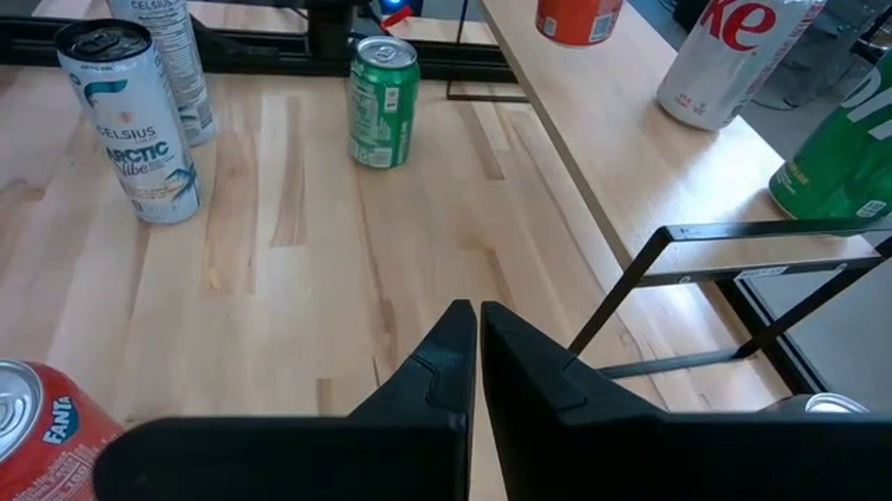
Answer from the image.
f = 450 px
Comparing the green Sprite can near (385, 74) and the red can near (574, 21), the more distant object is the green Sprite can.
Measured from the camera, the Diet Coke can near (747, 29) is 308 millimetres away.
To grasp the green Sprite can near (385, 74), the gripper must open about 59 millimetres.
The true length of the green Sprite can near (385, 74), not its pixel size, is 125 millimetres.
